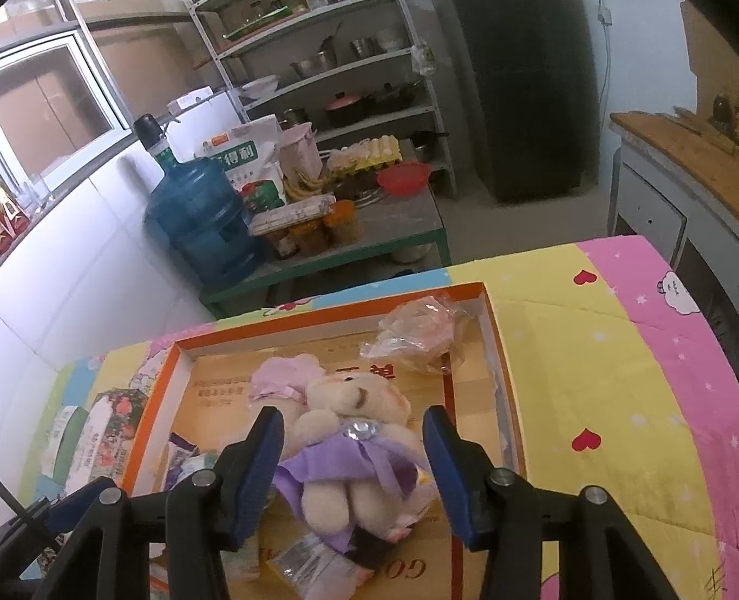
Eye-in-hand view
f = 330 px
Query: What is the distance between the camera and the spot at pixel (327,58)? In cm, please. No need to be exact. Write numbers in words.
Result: One hundred forty-six centimetres.
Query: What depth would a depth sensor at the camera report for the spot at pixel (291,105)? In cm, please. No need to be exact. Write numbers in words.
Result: One hundred seventy-five centimetres.
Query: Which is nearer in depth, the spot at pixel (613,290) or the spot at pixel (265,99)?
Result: The spot at pixel (613,290).
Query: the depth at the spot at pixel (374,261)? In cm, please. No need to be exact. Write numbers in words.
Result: One hundred sixty-seven centimetres.
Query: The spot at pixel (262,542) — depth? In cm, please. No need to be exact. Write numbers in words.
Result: Seventeen centimetres.
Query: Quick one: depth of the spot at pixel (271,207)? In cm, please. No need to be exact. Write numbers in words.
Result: One hundred fifteen centimetres.
